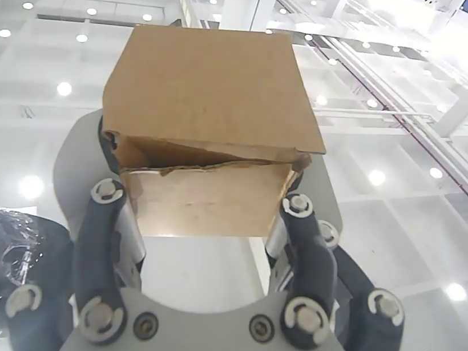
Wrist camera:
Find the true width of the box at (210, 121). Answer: roughly 0.078 meters
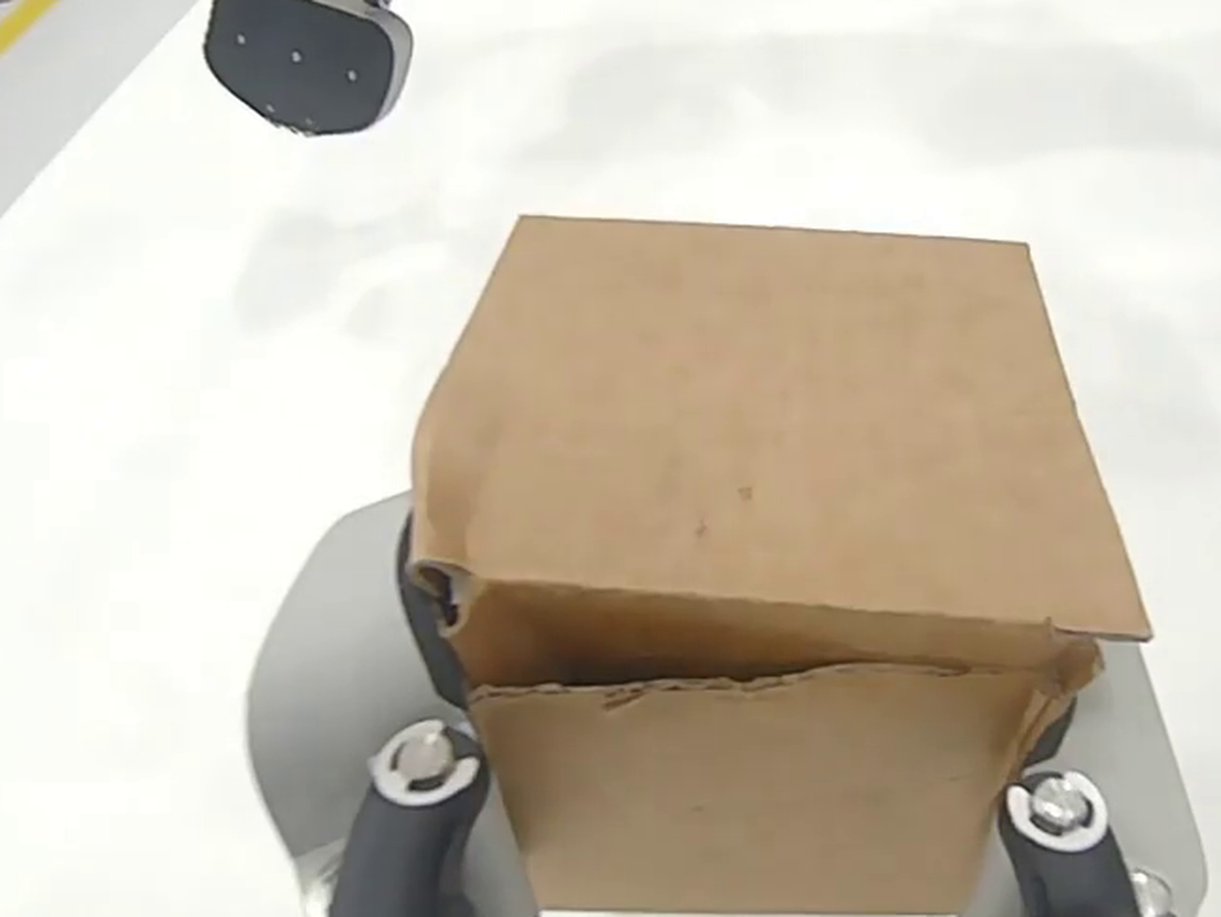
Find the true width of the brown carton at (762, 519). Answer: roughly 0.076 meters
